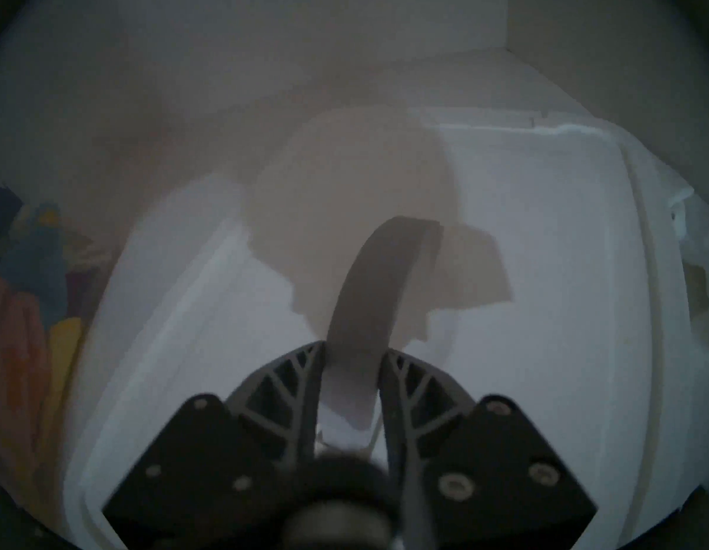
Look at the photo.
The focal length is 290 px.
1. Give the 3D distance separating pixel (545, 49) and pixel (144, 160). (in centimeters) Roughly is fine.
approximately 52 cm
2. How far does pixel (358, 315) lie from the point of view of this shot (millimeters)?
approximately 109 mm
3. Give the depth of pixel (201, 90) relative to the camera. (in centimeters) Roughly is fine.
approximately 35 cm
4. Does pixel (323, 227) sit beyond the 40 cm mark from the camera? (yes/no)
no
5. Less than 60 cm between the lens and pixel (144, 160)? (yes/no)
yes
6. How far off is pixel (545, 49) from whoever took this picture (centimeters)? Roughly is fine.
approximately 26 cm
